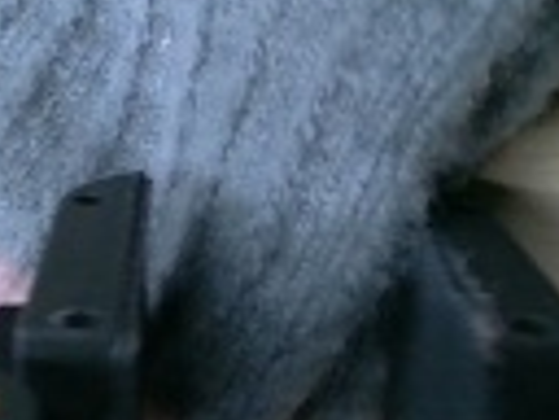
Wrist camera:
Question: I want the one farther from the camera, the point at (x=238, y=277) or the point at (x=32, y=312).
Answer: It's the point at (x=238, y=277).

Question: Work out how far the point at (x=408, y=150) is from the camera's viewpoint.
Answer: The depth is 88 mm.

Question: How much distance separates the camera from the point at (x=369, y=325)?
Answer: Somewhere near 93 mm.

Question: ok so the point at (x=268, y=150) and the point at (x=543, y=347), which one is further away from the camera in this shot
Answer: I think the point at (x=268, y=150).

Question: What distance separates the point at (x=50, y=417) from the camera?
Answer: Around 70 mm.

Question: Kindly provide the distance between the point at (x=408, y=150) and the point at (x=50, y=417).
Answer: It comes to 40 mm.

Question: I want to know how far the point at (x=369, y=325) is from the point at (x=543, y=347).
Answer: 25 mm

